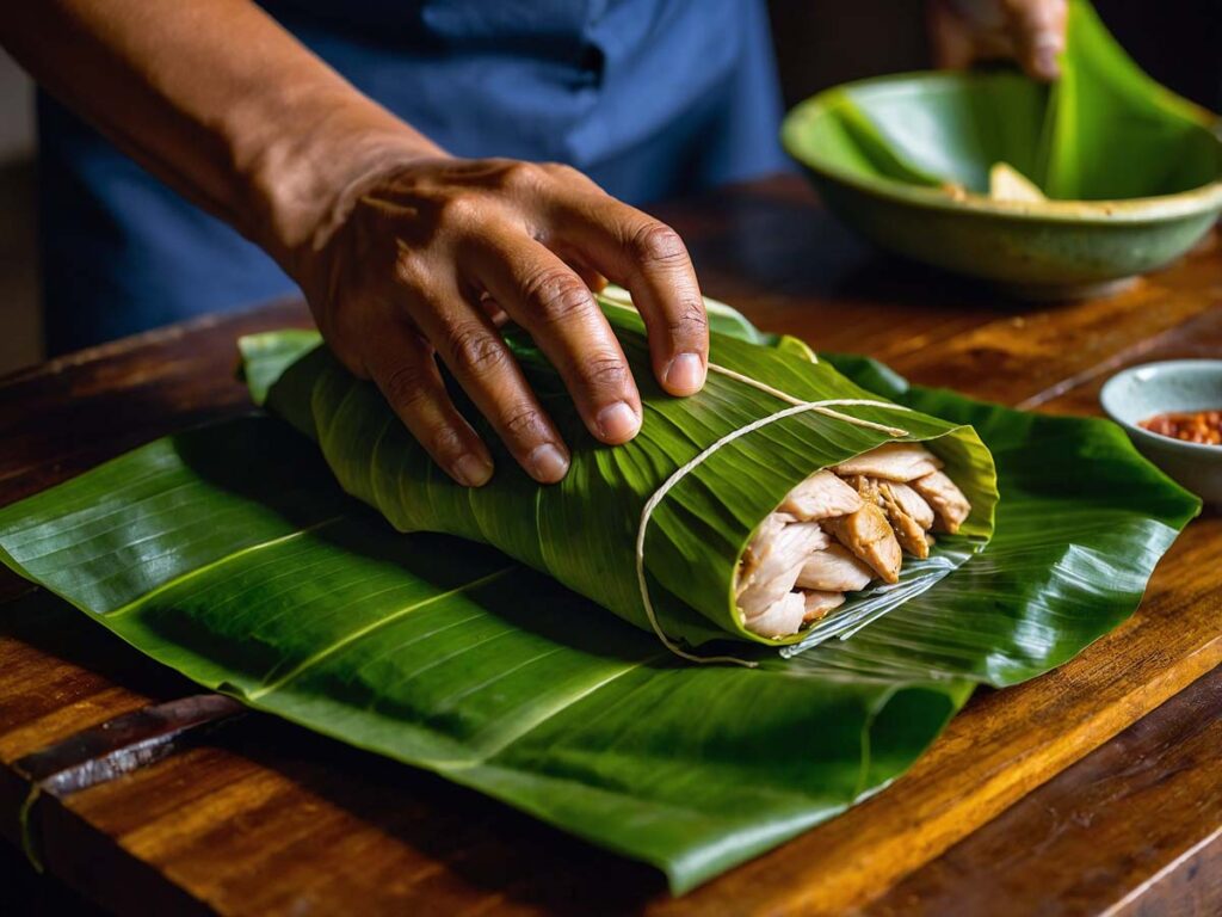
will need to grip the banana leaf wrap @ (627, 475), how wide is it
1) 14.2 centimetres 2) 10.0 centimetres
2)
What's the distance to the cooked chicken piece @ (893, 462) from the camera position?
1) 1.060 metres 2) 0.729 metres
2)
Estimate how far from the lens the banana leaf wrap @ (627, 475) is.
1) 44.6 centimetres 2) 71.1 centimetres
2)
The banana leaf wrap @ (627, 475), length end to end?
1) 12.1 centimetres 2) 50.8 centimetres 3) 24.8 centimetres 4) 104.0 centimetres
3)
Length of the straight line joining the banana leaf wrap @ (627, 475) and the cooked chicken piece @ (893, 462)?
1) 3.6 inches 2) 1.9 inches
1)
